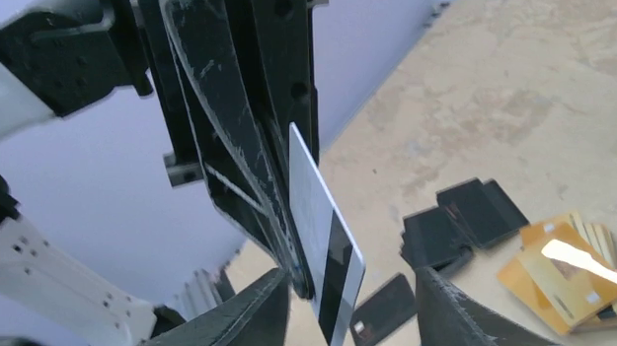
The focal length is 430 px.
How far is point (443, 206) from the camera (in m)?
0.502
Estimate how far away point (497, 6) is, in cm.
72.5
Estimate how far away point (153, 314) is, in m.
0.530
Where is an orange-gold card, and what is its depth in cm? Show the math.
Pixel: (577, 281)
Edge pixels: (529, 245), (594, 312)
Size in the image = √((594 - 529)² + (312 - 245)²) = 93 px
True size ≈ 8.0 cm
Distance from the camera = focal length × true size / size in the image = 430 × 8.0 / 93 = 37.0 cm
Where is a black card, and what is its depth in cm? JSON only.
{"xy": [384, 311], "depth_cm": 48.4}
